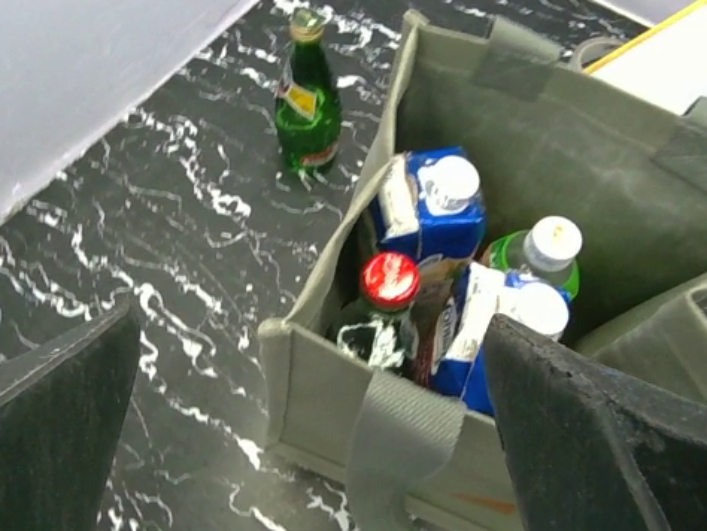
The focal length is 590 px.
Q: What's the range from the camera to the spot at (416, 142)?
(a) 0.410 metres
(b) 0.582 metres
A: a
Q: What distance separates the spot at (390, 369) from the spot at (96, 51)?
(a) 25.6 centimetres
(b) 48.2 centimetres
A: b
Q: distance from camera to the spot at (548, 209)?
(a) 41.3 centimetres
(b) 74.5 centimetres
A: a
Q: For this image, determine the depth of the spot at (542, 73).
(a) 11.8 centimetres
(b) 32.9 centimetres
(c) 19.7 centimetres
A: b
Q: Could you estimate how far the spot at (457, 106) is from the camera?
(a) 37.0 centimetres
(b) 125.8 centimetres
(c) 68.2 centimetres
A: a
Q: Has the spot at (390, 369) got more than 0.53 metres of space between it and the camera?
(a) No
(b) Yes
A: a
